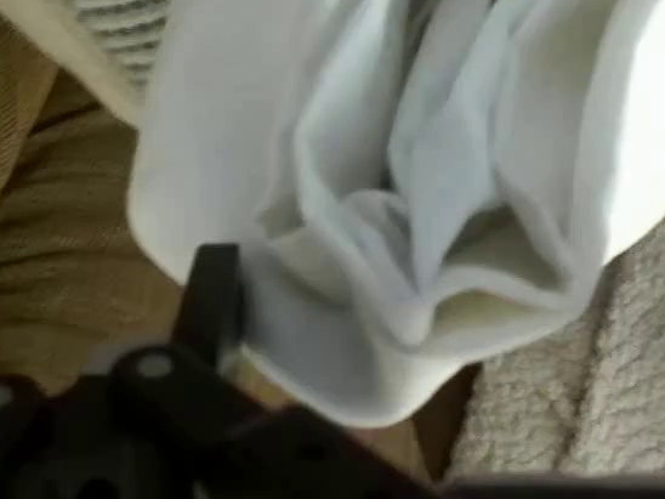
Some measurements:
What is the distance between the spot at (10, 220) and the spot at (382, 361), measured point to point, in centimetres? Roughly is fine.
roughly 34 cm
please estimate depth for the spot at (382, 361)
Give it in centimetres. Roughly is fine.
It's 16 cm away.
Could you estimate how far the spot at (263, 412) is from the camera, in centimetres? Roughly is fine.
Its depth is about 10 cm.
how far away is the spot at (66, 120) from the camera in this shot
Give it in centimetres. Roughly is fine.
I'd estimate 46 cm.
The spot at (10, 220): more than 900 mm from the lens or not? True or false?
False.
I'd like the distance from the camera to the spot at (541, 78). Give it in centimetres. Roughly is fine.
The spot at (541, 78) sits about 16 cm away.
